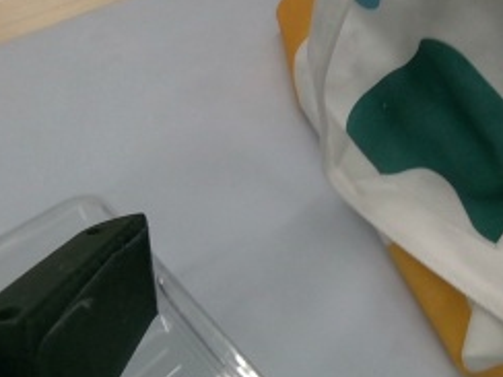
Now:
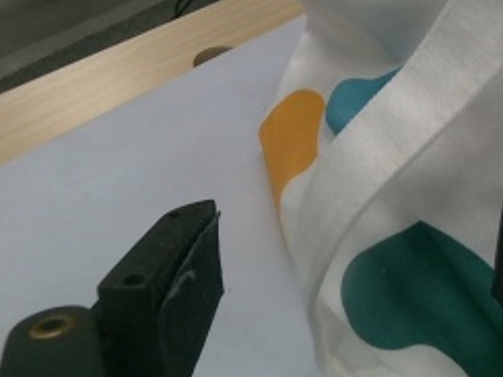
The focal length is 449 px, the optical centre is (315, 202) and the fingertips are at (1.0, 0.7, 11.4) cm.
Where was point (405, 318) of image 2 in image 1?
[402, 146]
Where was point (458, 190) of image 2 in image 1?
out of view
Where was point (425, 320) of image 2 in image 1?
[420, 143]
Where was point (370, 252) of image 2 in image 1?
[373, 90]
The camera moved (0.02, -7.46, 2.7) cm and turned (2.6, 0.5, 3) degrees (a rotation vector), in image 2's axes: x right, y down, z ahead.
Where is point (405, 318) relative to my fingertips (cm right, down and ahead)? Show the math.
In image 1: (402, 146)
Lens distortion: small
Corrected for the turn = (402, 146) rotated by (-2.6, -0.5, -3) degrees = (395, 162)
Disparity in y = 162 - 318 = -156 px
Pixels from centre = 162 - 202 = -40 px
Depth = (focal length * move down - pixels from centre * move ahead) / disparity = (449 * (-7.46) - (-40) * 2.7) / (-156) = (-3349.54 - (-108)) / (-156) = -3241.54 / (-156) = 20.8 cm
Right of the camera = (x - centre x) * depth / focal length = (405 - 315) * 20.8 / 449 = 4.2 cm
Down from the camera = (y - centre y) * depth / focal length = (318 - 202) * 20.8 / 449 = 5.4 cm
Offset = (right, down, depth) - fingertips = (4.2, 5.4, 20.8) - (1.0, 0.7, 11.4) = (3.2, 4.7, 9.4) cm
Between the fingers? no
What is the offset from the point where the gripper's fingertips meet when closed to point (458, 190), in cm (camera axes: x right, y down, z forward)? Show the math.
In image 1: out of view, so can't triangulate
Estimated depth ~ 17.7 cm
Right of the camera = (x - centre x) * depth / focal length = (458 - 315) * 17.7 / 449 = 5.6 cm
Down from the camera = (y - centre y) * depth / focal length = (190 - 202) * 17.7 / 449 = -0.5 cm
Offset = (right, down, depth) - fingertips = (5.6, -0.5, 17.7) - (1.0, 0.7, 11.4) = (4.6, -1.2, 6.3) cm
Between the fingers? no
